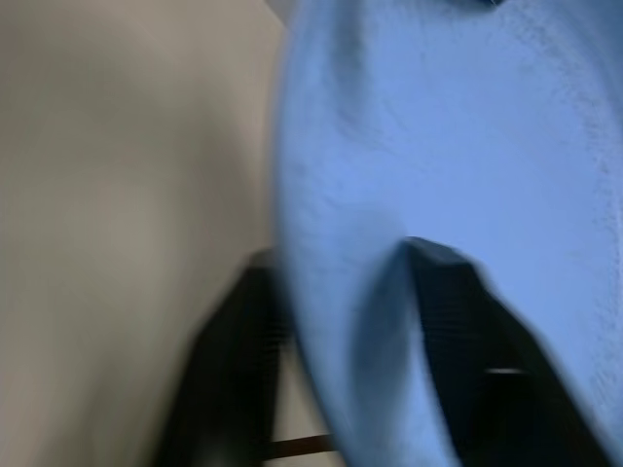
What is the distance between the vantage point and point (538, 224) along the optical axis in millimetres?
138

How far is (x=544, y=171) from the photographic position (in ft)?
0.468

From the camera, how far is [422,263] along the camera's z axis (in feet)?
0.264

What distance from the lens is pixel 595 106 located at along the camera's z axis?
0.155m

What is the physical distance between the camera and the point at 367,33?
9.8 cm

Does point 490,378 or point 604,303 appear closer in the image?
point 490,378

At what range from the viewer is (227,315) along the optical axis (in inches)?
2.76

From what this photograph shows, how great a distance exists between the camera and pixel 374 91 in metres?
0.100

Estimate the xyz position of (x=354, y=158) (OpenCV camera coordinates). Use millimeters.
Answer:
(12, -19, 96)

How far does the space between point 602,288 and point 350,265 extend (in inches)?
4.88

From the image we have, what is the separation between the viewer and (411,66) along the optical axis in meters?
0.108

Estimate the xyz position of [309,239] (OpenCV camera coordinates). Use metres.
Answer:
(0.001, 0.001, 0.085)

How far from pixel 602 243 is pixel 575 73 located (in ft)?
0.227

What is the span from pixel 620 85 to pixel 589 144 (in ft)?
0.081

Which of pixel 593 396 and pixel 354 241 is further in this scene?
pixel 593 396

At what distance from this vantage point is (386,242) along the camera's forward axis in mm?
97

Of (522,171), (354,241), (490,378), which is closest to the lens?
(490,378)

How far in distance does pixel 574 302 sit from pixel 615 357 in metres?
0.030

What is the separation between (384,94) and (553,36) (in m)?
0.090

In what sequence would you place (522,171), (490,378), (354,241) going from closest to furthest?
(490,378)
(354,241)
(522,171)

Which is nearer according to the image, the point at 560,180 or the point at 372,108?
the point at 372,108

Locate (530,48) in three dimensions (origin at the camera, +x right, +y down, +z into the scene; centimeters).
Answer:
(8.2, -6.8, 13.9)

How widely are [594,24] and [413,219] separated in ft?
0.396
